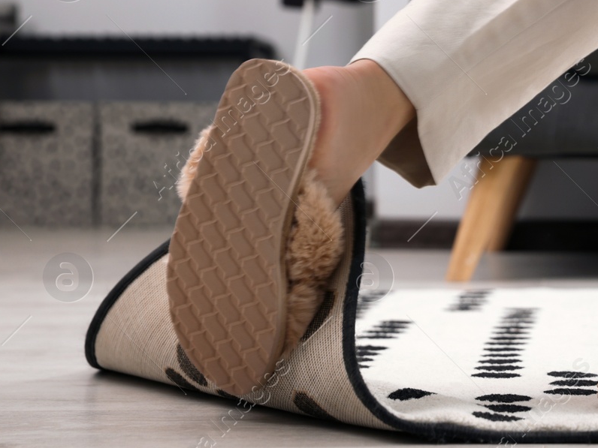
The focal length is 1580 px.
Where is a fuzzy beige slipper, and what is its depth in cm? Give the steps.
Location: (252, 230)
Endpoints: (232, 393), (273, 61)
Apparent span = √((273 − 232)² + (393 − 61)²) = 335 px
Physical span ≈ 22.3 cm
Depth = focal length × physical span / apparent span = 1580 × 22.3 / 335 = 105.2 cm
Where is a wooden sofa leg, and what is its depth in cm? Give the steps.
Location: (489, 213)
Endpoints: (453, 280), (519, 156)
Apparent span = √((519 − 453)² + (280 − 156)²) = 140 px
Physical span ≈ 19.1 cm
Depth = focal length × physical span / apparent span = 1580 × 19.1 / 140 = 215.6 cm
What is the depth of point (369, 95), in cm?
107.2
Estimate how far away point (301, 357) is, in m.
1.08
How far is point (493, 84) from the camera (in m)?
1.12
